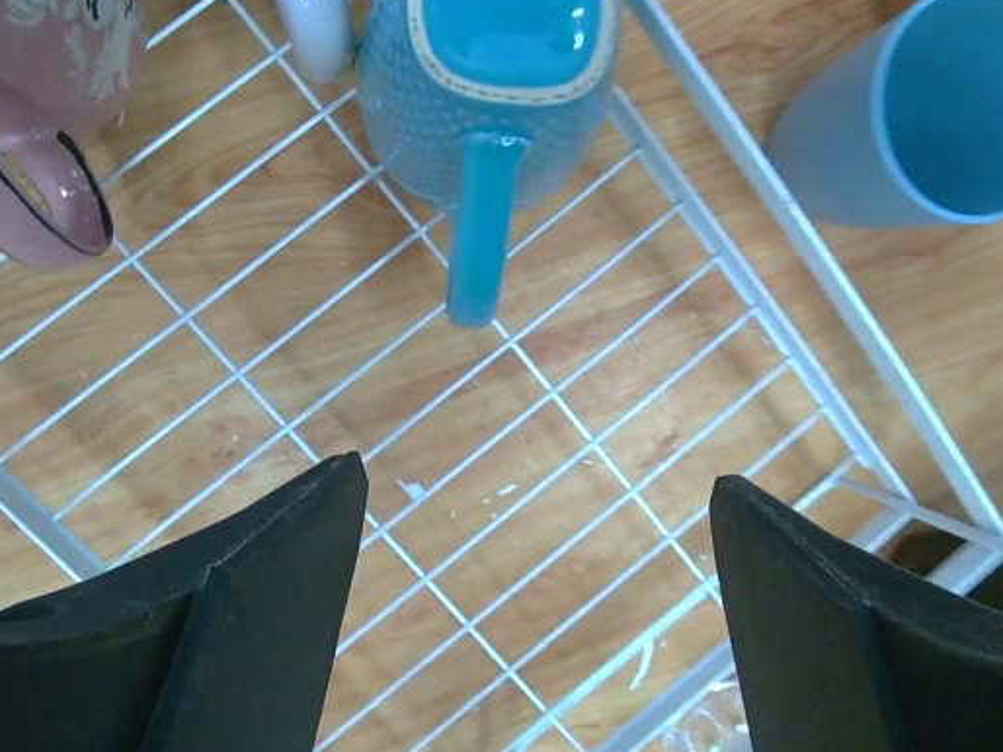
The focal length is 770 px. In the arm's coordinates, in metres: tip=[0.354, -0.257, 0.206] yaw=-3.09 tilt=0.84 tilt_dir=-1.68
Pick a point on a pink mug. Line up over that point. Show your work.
Pink mug: pixel (22, 0)
Spot straight below the gripper: (464, 409)
Offset right in the picture ≈ -0.117 m
Offset up in the picture ≈ 0.105 m
Picture right, in the arm's axes = (cos(yaw), sin(yaw)) = (cos(-3.09), sin(-3.09)) = (-0.999, -0.052)
Picture up, in the arm's axes = (-sin(yaw), cos(yaw)) = (0.052, -0.999)
Move = offset right × picture right + offset up × picture up = -0.117 × (-0.999, -0.052) + 0.105 × (0.052, -0.999) = (0.122, -0.099) m
New position = tip + move = (0.354, -0.257) + (0.122, -0.099) = (0.476, -0.356) m
Distance to move = √(0.122² + (-0.099)²) = 0.157 m
Lined up to begin with (within 0.02 m)? 0.157 ≥ 0.02, so no
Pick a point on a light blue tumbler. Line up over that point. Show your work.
Light blue tumbler: pixel (945, 122)
Spot straight below the gripper: (464, 409)
Offset right in the picture ≈ 0.187 m
Offset up in the picture ≈ 0.123 m
Picture right, in the arm's axes = (cos(yaw), sin(yaw)) = (cos(-3.09), sin(-3.09)) = (-0.999, -0.052)
Picture up, in the arm's axes = (-sin(yaw), cos(yaw)) = (0.052, -0.999)
Move = offset right × picture right + offset up × picture up = 0.187 × (-0.999, -0.052) + 0.123 × (0.052, -0.999) = (-0.180, -0.133) m
New position = tip + move = (0.354, -0.257) + (-0.180, -0.133) = (0.174, -0.390) m
Distance to move = √((-0.180)² + (-0.133)²) = 0.224 m
Lined up to begin with (within 0.02 m)? 0.224 ≥ 0.02, so no
